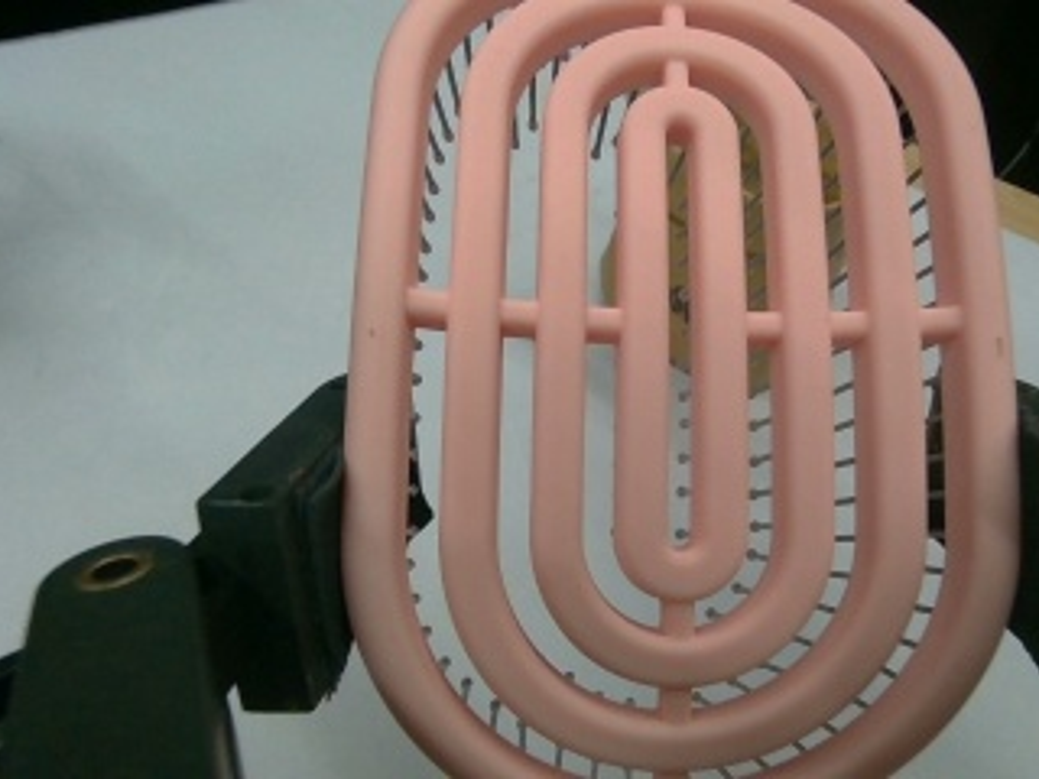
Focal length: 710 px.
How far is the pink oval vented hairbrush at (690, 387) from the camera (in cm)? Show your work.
Physical size: about 7.0 cm
Opposite edges: (352, 387), (1011, 387)
Size in pixels = 1011 - 352 = 659 px
Distance from the camera = focal length * physical size / size in pixels = 710 * 7.0 / 659 = 7.5 cm
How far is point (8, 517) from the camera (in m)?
0.187
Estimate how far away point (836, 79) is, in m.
0.081
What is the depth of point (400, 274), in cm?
7.7
